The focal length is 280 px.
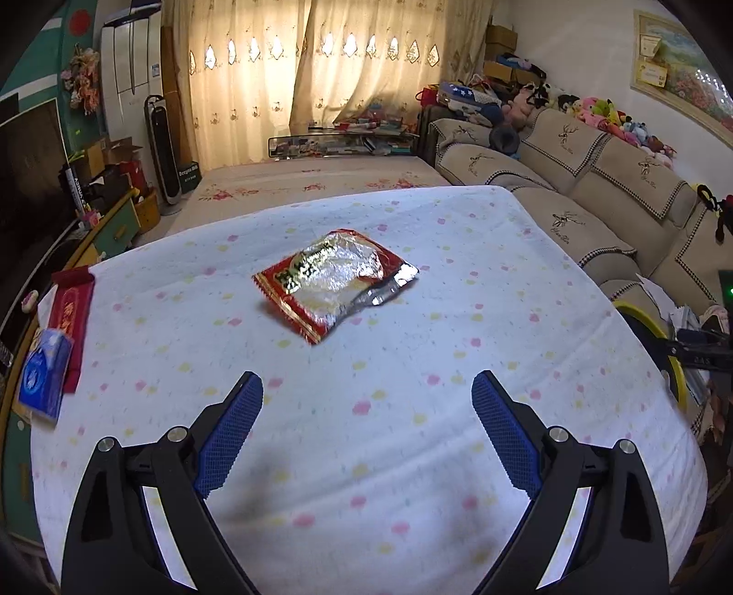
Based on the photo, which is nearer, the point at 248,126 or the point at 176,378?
the point at 176,378

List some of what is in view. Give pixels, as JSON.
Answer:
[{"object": "red flat packet", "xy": [71, 316]}, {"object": "blue tissue pack", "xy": [44, 373]}]

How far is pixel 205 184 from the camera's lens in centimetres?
168.8

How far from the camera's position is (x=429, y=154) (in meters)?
2.00

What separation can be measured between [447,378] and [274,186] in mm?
1742

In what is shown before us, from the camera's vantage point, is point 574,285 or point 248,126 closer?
point 574,285

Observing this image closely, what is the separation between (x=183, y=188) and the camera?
181.4 cm

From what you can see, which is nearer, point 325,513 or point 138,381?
point 325,513

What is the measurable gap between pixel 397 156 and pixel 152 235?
6.539ft

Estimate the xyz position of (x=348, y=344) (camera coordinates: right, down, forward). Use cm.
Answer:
(-1.0, 2.8, 18.6)

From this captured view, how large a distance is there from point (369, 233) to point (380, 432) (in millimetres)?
181

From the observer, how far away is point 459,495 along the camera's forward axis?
12.0 centimetres

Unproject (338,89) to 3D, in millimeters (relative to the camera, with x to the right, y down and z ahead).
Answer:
(-229, -1922, 1994)

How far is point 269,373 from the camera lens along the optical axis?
166 millimetres

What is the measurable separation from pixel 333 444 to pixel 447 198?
11.35 inches

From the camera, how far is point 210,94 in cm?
167.4

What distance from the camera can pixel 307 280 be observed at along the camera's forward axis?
205 millimetres

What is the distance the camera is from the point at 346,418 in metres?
0.15
